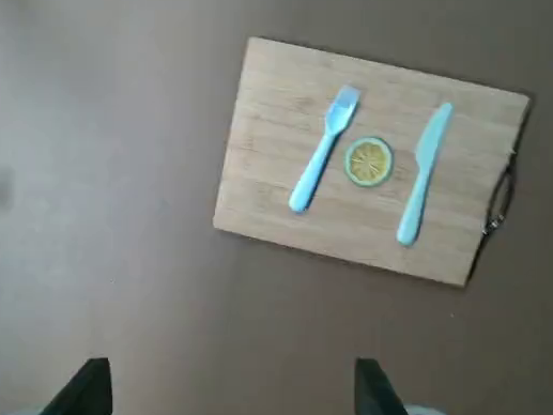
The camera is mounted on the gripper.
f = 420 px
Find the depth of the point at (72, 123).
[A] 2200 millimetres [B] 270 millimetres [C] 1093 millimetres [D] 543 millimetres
D
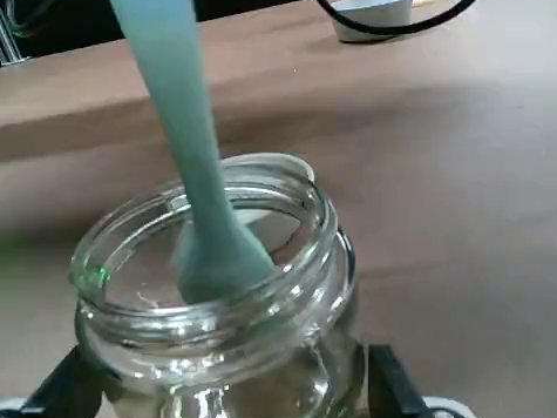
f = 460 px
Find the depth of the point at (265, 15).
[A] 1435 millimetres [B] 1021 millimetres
B
